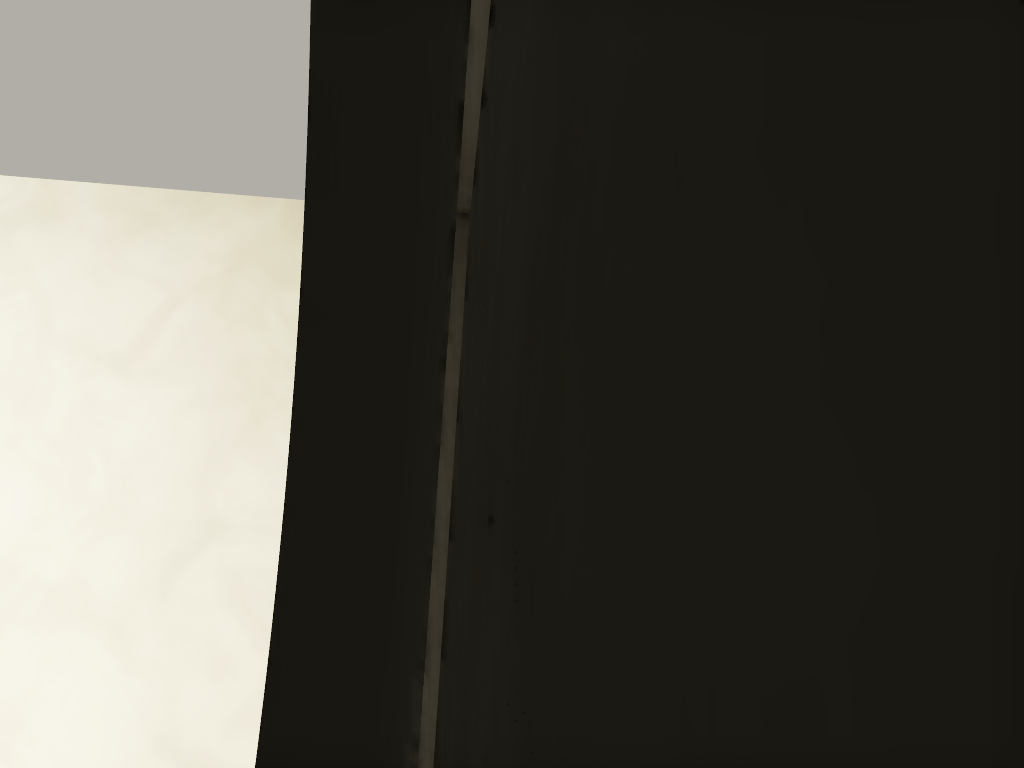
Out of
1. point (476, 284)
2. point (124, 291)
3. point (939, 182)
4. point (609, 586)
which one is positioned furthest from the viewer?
point (124, 291)

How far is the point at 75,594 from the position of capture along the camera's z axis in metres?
3.84

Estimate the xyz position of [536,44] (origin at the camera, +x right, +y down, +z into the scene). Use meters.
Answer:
(0.021, -0.290, 0.833)

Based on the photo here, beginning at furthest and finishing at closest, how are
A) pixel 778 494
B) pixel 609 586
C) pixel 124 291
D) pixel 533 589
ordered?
pixel 124 291
pixel 533 589
pixel 609 586
pixel 778 494

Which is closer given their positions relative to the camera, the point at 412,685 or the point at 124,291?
the point at 412,685

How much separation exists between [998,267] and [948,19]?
3.5 centimetres

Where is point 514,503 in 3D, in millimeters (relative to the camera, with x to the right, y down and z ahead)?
(2, 88, 722)

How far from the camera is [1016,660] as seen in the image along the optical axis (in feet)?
0.31

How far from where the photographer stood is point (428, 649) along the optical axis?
389.2cm

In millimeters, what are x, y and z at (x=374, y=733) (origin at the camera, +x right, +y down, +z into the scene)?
(-9, 23, 64)

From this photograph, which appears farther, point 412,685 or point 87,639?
point 87,639

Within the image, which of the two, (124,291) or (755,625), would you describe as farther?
(124,291)

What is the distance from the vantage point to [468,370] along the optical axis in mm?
2536

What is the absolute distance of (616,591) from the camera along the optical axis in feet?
0.99

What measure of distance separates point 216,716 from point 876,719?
158.11 inches

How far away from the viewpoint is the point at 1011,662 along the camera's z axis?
3.76 inches

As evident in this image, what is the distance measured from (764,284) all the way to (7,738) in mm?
4221

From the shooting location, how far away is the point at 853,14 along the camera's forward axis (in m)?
0.15

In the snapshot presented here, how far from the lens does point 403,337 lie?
65 mm

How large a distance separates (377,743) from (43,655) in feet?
13.89

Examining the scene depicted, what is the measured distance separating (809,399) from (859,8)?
5.9 centimetres

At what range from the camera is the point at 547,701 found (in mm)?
450

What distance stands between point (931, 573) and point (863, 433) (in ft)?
0.08
